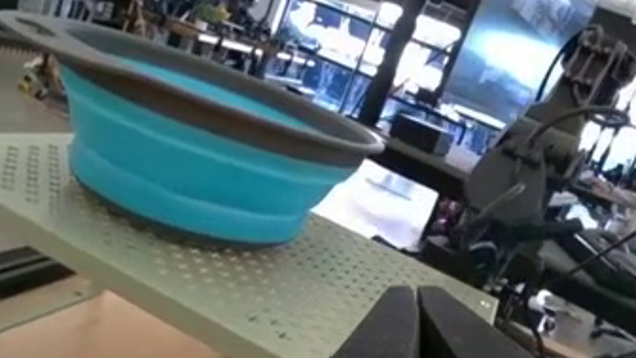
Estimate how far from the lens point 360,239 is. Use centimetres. about 45.1 cm
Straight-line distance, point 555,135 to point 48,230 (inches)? about 18.9 in
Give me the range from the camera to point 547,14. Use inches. about 56.3 in
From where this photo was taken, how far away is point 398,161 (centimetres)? about 128.8 cm
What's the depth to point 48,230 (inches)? about 11.1 in
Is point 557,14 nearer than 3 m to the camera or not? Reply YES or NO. YES
